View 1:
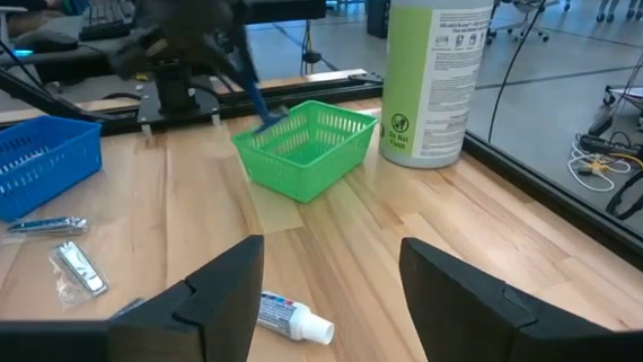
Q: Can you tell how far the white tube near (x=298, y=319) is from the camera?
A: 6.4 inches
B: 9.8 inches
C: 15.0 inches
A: B: 9.8 inches
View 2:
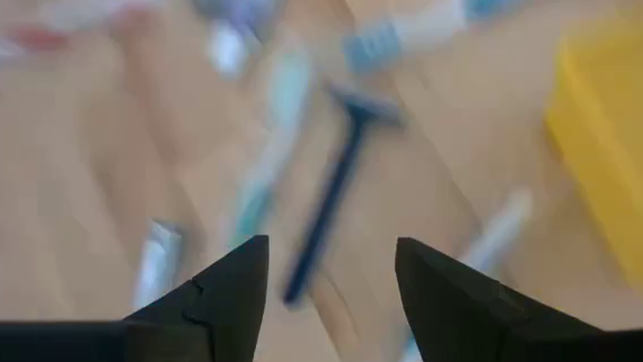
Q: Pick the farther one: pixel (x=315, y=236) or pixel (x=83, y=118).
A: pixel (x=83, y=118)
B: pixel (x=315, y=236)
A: A: pixel (x=83, y=118)
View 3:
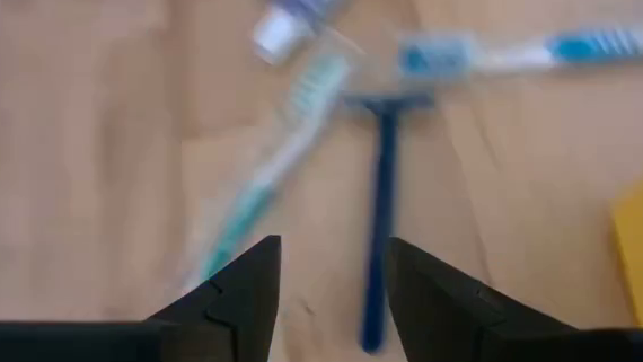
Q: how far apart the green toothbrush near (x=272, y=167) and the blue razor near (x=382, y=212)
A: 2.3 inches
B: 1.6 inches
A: A: 2.3 inches
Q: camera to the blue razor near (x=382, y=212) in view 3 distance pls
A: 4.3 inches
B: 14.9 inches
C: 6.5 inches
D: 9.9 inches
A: C: 6.5 inches
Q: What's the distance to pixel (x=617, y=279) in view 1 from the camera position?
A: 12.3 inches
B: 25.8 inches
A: A: 12.3 inches
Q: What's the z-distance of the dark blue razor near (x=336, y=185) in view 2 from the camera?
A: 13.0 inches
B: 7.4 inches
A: B: 7.4 inches
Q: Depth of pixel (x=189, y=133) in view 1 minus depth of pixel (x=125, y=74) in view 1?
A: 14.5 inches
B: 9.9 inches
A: B: 9.9 inches
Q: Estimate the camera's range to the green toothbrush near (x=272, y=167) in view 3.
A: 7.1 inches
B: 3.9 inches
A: A: 7.1 inches
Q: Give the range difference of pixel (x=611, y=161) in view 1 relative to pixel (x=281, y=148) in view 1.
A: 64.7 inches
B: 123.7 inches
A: A: 64.7 inches
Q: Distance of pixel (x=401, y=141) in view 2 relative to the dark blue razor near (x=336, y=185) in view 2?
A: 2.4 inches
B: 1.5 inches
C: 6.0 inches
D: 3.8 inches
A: B: 1.5 inches
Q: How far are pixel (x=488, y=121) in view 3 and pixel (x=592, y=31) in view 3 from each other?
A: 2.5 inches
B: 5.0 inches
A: A: 2.5 inches
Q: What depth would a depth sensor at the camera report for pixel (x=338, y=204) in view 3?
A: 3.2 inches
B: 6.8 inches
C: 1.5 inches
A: B: 6.8 inches
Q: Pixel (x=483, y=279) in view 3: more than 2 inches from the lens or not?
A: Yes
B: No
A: A: Yes
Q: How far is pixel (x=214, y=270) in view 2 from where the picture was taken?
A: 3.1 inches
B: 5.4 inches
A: A: 3.1 inches
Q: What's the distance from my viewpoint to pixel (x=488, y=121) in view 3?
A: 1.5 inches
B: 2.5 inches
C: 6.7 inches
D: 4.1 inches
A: C: 6.7 inches
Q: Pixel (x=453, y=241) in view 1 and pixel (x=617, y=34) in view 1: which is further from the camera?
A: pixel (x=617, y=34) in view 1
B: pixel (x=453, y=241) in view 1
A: A: pixel (x=617, y=34) in view 1
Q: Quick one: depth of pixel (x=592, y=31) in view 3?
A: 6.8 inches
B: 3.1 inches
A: A: 6.8 inches
